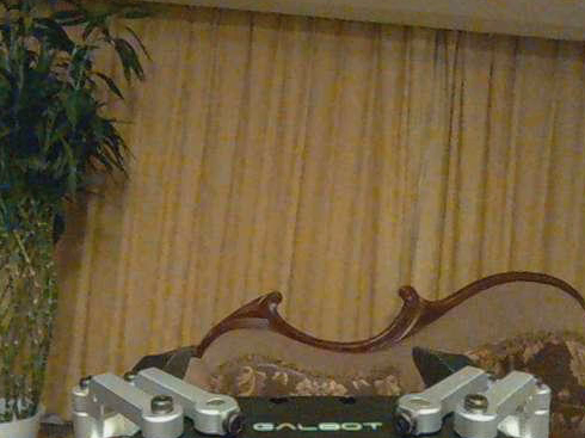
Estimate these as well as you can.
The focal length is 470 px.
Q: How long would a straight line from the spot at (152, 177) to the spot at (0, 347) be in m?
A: They're about 1.09m apart.
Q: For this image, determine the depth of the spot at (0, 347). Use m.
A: The camera is 1.80m from the spot at (0, 347).
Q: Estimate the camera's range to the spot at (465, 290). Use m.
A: Depth: 1.98m.
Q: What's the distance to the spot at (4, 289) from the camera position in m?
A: The camera is 1.81m from the spot at (4, 289).
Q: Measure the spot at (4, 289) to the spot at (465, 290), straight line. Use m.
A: Looks like 1.88m.
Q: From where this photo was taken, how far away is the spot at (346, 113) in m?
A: I'd say 2.54m.
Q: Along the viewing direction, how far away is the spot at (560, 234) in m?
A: About 2.52m from the camera.
